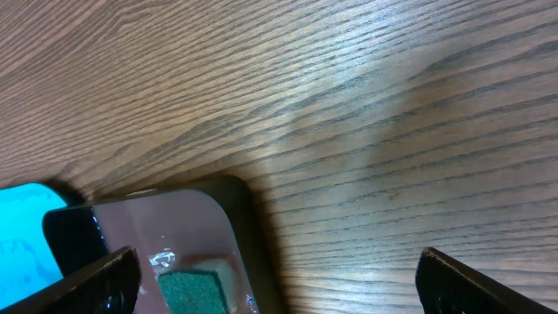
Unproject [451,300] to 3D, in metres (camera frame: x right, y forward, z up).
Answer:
(0.047, 0.078, -0.039)

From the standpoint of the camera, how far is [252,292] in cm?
18.1

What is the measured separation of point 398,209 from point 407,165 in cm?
2.8

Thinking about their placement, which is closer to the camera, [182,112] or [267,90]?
[267,90]

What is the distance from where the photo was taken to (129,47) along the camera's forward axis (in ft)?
0.676

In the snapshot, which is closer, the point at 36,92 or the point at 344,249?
the point at 344,249

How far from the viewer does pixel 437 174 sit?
0.159m

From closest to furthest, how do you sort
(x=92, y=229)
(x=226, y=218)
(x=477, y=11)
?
(x=477, y=11) → (x=226, y=218) → (x=92, y=229)

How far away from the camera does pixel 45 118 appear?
26.0 centimetres

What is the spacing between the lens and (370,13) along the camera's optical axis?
0.148 meters

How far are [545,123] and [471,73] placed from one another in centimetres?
4.1

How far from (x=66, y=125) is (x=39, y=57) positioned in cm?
6.0

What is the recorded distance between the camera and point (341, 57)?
0.159 m

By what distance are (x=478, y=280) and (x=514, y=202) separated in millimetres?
109

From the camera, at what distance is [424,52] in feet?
0.475

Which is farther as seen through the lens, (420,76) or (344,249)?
(344,249)

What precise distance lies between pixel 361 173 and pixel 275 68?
81 mm

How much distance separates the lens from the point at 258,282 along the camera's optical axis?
0.190m

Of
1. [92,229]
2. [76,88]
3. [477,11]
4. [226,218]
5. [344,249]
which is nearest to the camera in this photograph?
[477,11]

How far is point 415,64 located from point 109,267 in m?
0.156

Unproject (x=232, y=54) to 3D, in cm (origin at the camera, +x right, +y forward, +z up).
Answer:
(-2.9, 18.0, 6.4)

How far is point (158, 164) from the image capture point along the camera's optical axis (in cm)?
22.8

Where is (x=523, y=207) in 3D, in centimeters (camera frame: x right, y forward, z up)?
(12.7, 14.9, -2.6)
